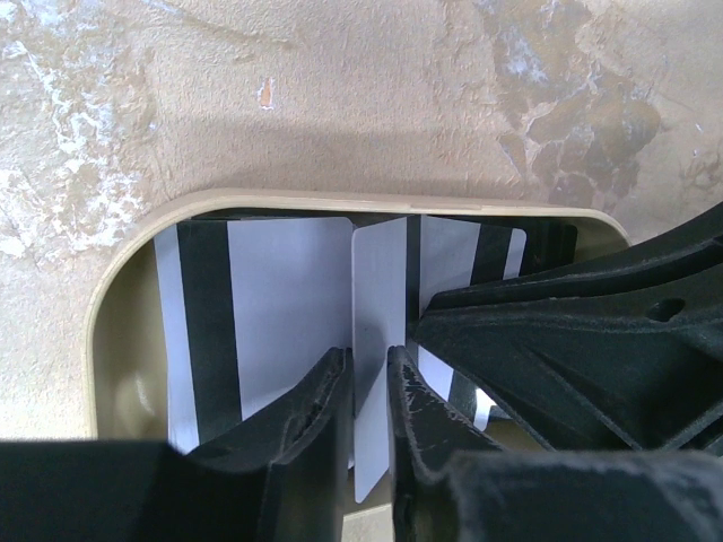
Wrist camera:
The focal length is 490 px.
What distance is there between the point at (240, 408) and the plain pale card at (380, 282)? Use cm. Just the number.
5.8

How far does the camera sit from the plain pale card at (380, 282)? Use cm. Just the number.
15.7

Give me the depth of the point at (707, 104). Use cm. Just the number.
24.0

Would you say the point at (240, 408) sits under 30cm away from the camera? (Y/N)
Y

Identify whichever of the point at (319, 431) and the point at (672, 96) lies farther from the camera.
point at (672, 96)

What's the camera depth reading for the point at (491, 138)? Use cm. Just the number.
19.4

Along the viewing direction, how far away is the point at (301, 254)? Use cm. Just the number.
14.6

